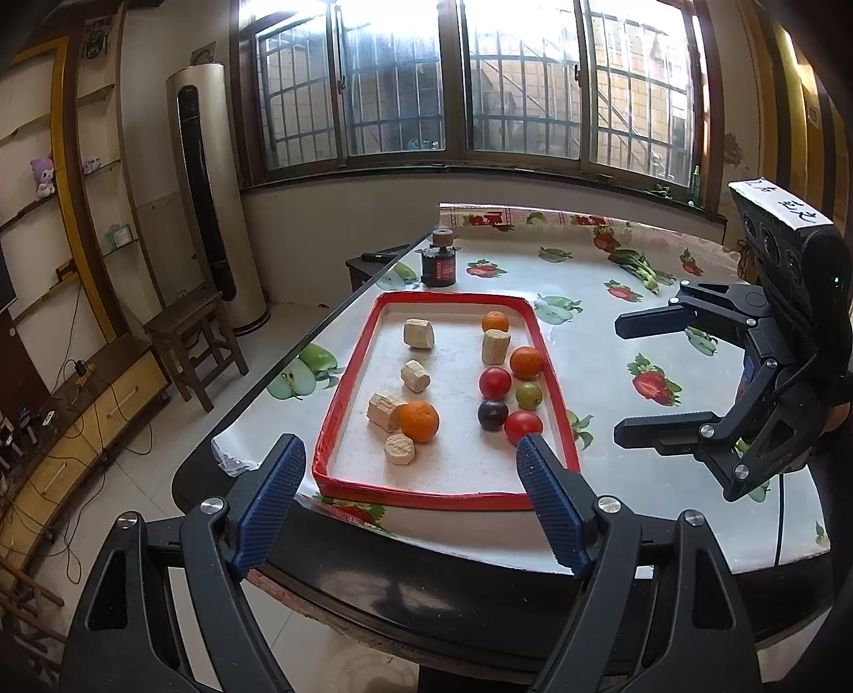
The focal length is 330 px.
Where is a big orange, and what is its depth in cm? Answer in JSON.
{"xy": [419, 417], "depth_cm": 26.4}
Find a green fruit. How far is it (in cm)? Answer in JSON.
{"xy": [315, 357], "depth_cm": 37.2}
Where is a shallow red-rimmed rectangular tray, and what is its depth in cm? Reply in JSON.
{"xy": [466, 467], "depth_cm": 25.6}
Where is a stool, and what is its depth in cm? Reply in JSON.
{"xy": [193, 309], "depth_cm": 126.7}
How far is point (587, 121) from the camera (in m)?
1.08
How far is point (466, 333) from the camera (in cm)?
41.6
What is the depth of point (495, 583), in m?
0.17
